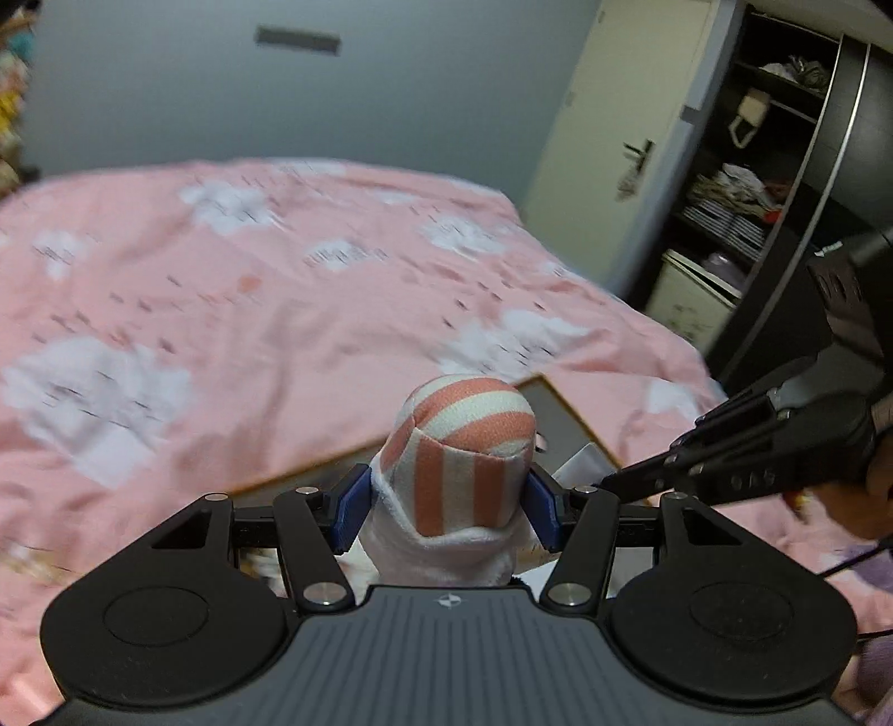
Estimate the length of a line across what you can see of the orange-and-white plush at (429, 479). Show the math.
True size: about 5.1 cm
Opposite edges: (372, 476), (522, 485)
Size in the image = sqrt((522 - 372)^2 + (485 - 476)^2) = 150 px
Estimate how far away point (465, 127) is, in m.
2.15
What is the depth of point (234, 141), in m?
1.61
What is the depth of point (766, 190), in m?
1.59
